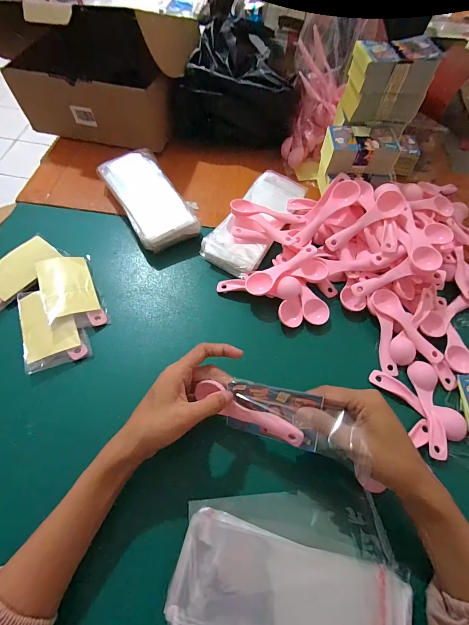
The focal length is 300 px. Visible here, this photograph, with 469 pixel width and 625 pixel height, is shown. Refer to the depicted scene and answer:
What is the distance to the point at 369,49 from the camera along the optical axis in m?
0.390

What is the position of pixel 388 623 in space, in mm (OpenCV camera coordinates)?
(127, 256, 249)

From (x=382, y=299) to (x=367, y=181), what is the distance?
0.582 ft

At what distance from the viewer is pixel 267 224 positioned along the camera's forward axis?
1.426 ft

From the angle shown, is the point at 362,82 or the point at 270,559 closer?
the point at 270,559

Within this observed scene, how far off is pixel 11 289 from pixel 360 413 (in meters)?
0.440

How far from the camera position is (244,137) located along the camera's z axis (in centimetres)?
55.1

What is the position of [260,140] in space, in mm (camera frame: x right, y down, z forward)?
(48, -313, 550)

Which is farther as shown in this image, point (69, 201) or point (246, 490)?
point (69, 201)

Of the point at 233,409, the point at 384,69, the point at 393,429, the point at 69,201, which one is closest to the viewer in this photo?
the point at 393,429

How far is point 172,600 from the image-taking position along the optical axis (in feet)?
0.831

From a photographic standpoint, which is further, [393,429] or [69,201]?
[69,201]

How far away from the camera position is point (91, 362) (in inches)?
14.50

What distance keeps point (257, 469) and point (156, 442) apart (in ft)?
0.388

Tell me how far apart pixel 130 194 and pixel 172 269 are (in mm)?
128

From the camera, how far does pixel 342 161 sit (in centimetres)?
42.5

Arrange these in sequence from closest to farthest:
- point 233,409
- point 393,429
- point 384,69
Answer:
point 393,429
point 233,409
point 384,69

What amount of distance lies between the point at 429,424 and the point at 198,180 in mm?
492

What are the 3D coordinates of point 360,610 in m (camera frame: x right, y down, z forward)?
(0.107, 0.253, 0.258)

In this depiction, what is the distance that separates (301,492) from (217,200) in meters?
0.438

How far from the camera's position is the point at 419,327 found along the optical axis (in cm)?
40.4

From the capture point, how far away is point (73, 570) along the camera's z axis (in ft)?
0.816

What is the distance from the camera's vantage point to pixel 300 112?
0.521 meters
